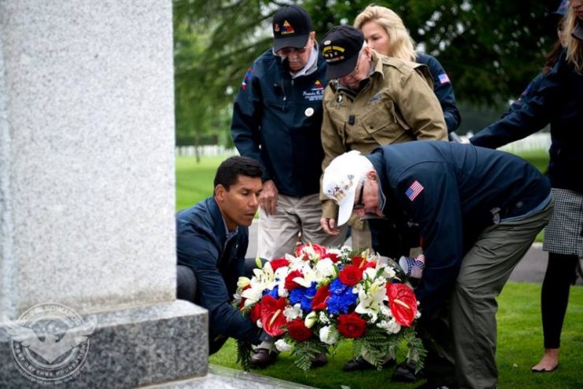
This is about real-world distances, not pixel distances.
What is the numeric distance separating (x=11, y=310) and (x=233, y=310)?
150cm

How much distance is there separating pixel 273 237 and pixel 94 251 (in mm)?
2726

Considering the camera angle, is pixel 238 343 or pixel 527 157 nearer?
pixel 238 343

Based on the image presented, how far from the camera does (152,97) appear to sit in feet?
9.50

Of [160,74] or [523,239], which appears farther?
[523,239]

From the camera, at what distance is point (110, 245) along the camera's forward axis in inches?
113

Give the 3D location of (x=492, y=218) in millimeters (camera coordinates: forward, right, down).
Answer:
(4066, 1050, 127)

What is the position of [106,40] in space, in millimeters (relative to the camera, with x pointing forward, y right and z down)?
(2811, -666, -556)

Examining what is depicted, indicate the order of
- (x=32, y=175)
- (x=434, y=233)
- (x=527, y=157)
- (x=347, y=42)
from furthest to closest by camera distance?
(x=527, y=157), (x=347, y=42), (x=434, y=233), (x=32, y=175)

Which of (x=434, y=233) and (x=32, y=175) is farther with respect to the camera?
(x=434, y=233)

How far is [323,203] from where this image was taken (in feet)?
16.0

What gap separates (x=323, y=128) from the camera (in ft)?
16.4

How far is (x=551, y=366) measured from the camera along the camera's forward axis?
4.93 meters

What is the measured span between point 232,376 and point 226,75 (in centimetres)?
2103

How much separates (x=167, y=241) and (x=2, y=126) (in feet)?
2.42

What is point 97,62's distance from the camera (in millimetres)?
2793

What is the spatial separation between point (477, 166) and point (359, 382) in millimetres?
1645

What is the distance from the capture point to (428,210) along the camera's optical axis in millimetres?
3709

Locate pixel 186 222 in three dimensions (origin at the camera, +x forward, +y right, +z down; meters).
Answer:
(4.20, -0.56, 0.15)

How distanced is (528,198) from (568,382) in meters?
1.33

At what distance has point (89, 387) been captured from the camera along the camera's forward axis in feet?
8.94

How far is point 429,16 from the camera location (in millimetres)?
17438

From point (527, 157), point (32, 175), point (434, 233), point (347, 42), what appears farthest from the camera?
point (527, 157)
